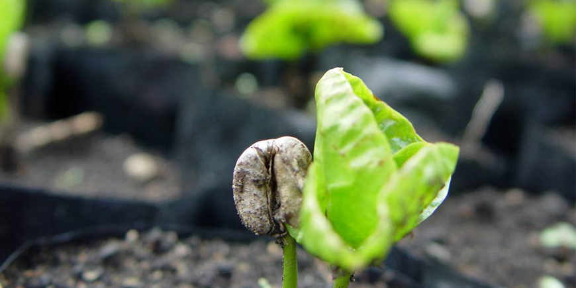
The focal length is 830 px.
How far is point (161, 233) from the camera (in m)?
0.14
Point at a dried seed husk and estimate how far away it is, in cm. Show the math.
Location: (271, 184)
Endpoints: (257, 234), (283, 138)
Apparent size = √((283 - 257)² + (234 - 138)²) = 99 px
True size ≈ 1.2 cm
Distance from the camera = focal length × true size / apparent size = 830 × 1.2 / 99 = 10.1 cm
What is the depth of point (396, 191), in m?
0.08
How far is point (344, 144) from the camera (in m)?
0.09
